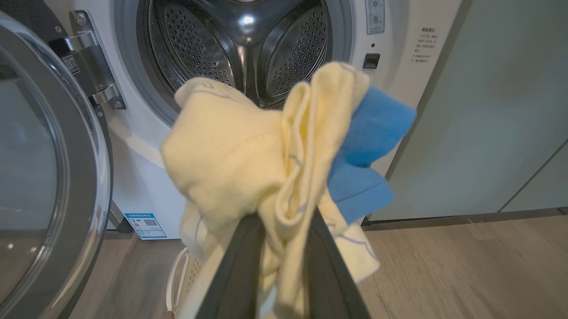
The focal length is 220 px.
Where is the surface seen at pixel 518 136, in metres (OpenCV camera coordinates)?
(0.493, -0.039, 0.427)

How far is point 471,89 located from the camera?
350mm

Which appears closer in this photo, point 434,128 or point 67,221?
point 67,221

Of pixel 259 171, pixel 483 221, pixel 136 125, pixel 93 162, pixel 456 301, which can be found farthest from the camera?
pixel 483 221

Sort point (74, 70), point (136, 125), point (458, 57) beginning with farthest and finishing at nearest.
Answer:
point (136, 125) → point (458, 57) → point (74, 70)

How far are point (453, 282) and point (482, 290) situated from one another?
7.3cm

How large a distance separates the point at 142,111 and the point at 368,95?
37.7 cm

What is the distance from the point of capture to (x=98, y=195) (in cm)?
21.6

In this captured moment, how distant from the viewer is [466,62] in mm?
321

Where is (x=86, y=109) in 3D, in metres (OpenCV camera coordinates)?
(-0.183, -0.043, 0.195)

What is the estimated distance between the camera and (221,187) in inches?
3.16

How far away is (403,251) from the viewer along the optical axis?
0.600m

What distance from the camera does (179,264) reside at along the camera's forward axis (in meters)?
0.408

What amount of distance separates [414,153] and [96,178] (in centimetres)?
50.3

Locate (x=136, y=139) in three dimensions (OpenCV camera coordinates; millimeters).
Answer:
(-261, -28, 383)

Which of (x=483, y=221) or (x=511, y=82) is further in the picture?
(x=483, y=221)

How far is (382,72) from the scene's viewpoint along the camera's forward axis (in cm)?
33.4

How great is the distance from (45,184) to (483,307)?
857mm

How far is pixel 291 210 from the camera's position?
0.251 feet

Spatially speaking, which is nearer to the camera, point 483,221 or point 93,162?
point 93,162

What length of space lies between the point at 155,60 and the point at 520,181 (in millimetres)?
864

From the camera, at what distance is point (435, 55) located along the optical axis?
309 millimetres

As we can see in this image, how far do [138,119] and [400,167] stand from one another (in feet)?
1.666
